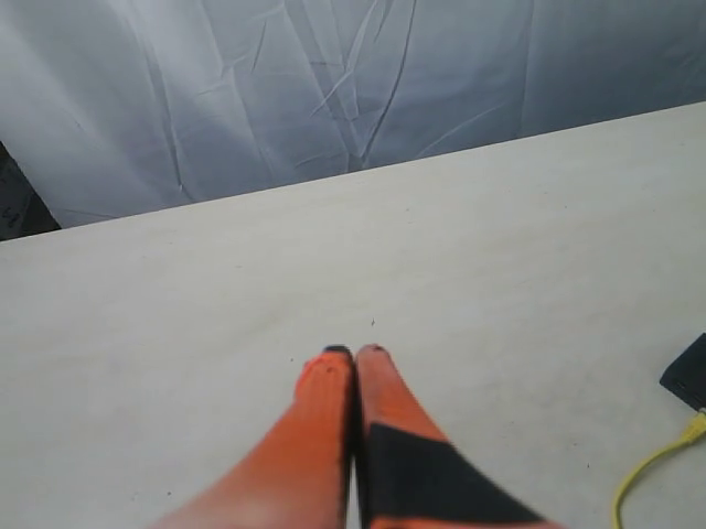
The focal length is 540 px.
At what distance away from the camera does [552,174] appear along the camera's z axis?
2.130ft

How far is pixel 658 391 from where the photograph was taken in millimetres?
444

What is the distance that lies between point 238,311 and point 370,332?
0.137m

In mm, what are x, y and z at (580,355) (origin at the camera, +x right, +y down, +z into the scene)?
(199, 100, 475)

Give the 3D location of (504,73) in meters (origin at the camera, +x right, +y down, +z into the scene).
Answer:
(0.217, -0.237, 0.774)

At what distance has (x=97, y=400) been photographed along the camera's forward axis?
494 mm

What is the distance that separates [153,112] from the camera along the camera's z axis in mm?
718

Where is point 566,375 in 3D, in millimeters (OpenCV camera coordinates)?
(182, 114, 463)

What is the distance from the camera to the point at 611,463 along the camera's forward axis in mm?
409

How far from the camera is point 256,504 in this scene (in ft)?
0.202

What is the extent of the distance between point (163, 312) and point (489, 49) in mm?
540

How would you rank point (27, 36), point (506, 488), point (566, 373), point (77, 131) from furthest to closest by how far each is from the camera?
1. point (77, 131)
2. point (27, 36)
3. point (566, 373)
4. point (506, 488)

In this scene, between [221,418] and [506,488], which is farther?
[221,418]

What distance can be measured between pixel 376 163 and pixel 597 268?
39.5 cm

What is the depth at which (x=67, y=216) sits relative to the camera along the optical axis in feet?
2.577

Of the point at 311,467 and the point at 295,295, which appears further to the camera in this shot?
the point at 295,295

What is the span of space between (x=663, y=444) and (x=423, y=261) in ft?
0.853

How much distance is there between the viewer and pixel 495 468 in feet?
1.365

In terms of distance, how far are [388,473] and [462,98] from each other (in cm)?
77.6

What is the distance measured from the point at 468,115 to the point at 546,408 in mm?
491

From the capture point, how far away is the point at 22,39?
0.620 metres

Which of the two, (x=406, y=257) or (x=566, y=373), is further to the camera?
(x=406, y=257)

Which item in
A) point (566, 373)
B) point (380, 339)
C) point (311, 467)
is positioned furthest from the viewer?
point (380, 339)
